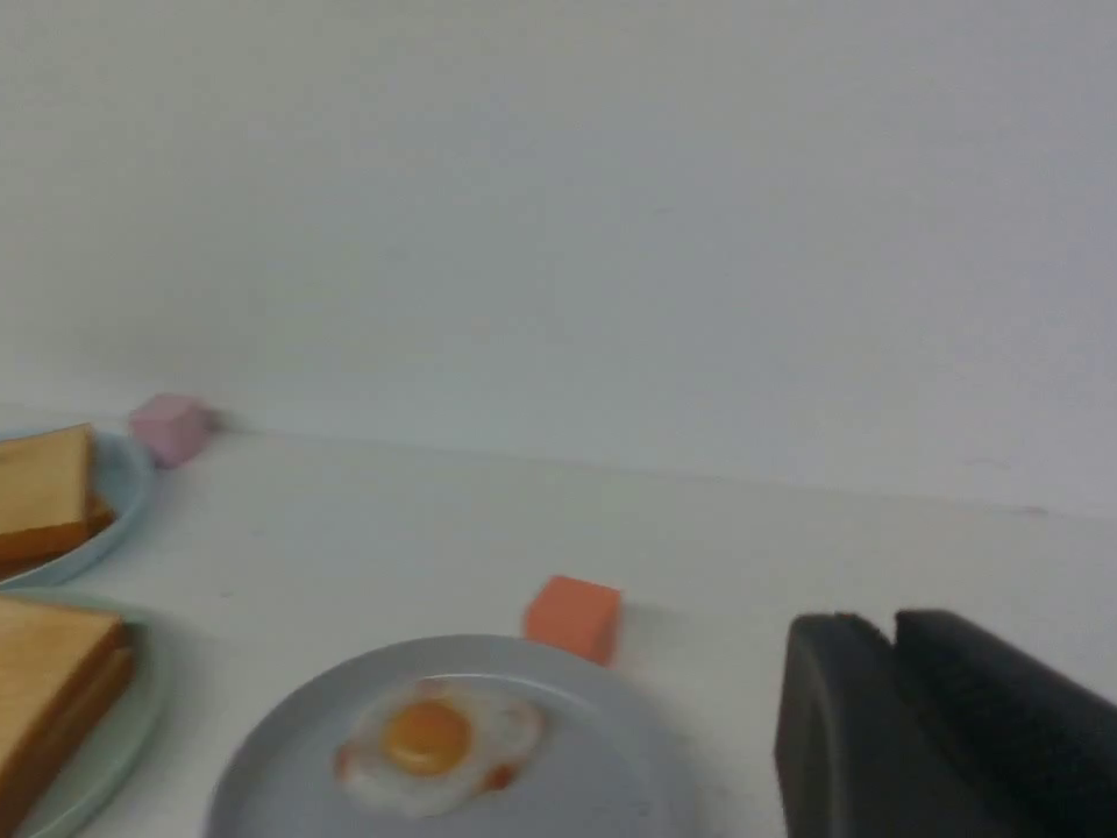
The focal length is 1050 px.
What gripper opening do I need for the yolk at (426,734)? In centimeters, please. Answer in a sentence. The width of the yolk at (426,734) is 3.6 centimeters.
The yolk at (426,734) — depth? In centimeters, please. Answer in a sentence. The camera sees the yolk at (426,734) at a depth of 45.1 centimeters.
